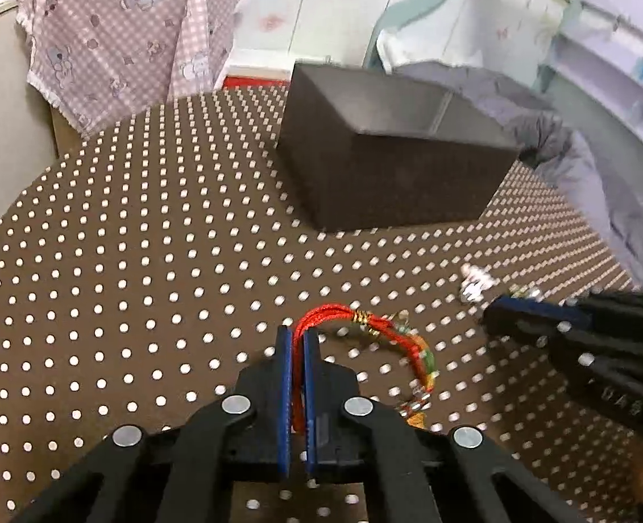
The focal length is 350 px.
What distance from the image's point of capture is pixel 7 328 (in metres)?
0.10

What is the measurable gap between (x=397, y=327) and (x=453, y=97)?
0.20m

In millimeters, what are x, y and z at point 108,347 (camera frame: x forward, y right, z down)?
(119, -84, 35)

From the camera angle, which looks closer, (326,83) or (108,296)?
(108,296)

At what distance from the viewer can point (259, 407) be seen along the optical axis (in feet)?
0.26

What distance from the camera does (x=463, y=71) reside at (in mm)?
1295

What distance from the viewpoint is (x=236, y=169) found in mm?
212

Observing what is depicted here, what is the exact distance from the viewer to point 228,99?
0.28 meters

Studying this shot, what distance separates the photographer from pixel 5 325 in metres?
0.10

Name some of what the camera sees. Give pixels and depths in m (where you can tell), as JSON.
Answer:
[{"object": "bracelet", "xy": [392, 335]}, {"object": "dotted brown tablecloth", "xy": [114, 263], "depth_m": 0.144}]

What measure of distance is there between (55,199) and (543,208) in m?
0.41

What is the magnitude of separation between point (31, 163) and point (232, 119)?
0.87 m

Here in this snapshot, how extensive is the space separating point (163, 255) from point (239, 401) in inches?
4.00

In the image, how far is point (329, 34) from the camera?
1370 mm

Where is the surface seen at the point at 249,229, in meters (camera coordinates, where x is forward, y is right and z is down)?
(0.182, -0.038, -0.017)

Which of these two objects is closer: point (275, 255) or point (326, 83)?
point (275, 255)

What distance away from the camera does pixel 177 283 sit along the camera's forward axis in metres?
0.15
